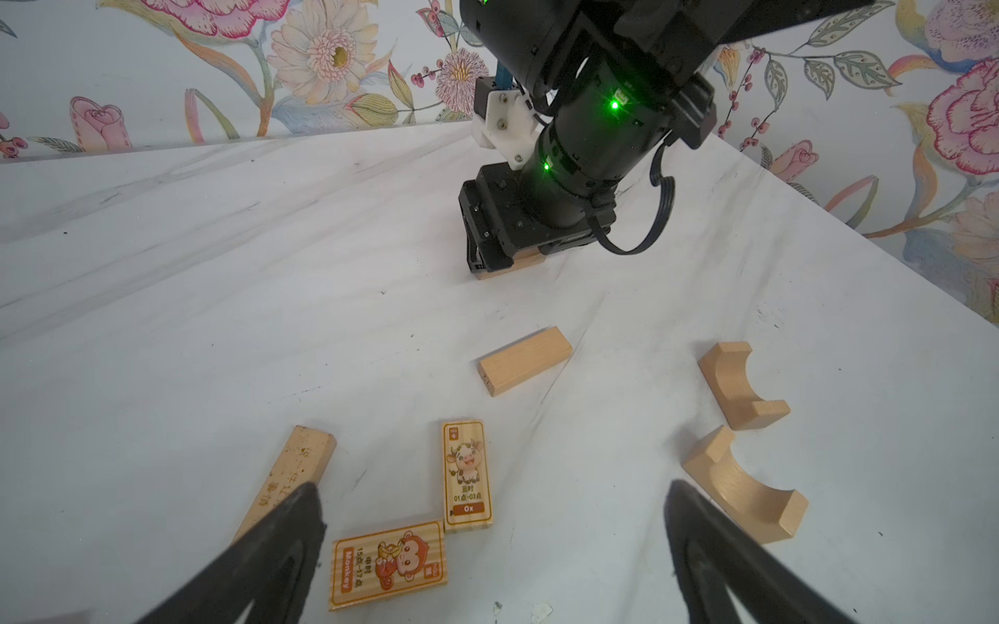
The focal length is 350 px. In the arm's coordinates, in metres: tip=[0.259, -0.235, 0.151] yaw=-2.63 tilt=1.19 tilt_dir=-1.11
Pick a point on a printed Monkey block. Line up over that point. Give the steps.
Printed Monkey block: at (386, 564)
Where the gripper would land: (461, 572)
Error right in the picture ≈ -0.041 m
Error up in the picture ≈ 0.002 m
Picture right, in the arm's axes = (cos(yaw), sin(yaw)) = (cos(-2.63), sin(-2.63)) = (-0.872, -0.490)
Picture up, in the arm's axes = (-sin(yaw), cos(yaw)) = (0.490, -0.872)
Move = error right × picture right + error up × picture up = -0.041 × (-0.872, -0.490) + 0.002 × (0.490, -0.872) = (0.037, 0.018) m
Target = tip + move = (0.259, -0.235) + (0.037, 0.018) = (0.296, -0.217) m
Length of the move = √(0.037² + 0.018²) = 0.041 m
Lined up before the move (within 0.02 m)? 0.041 ≥ 0.02, so no
